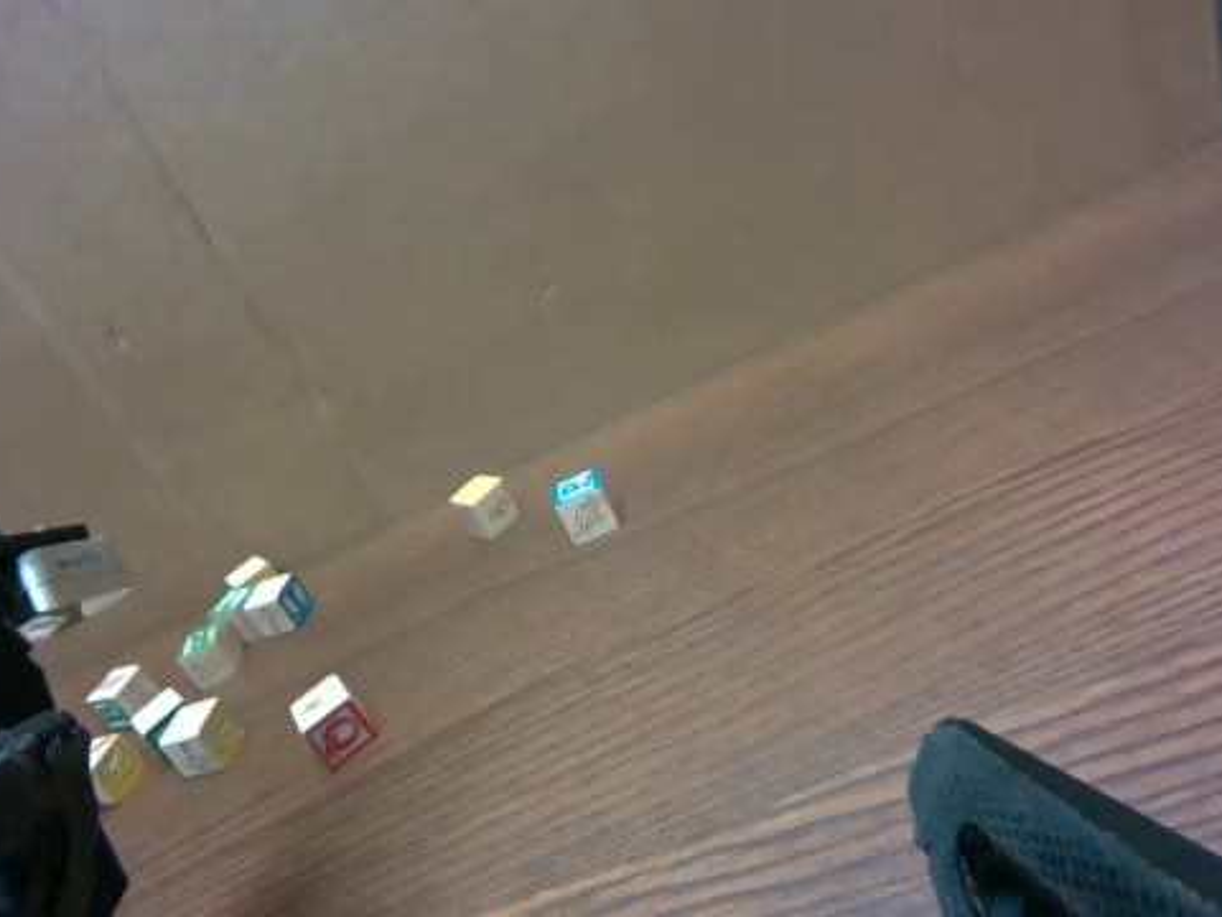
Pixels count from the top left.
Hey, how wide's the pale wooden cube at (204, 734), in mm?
41

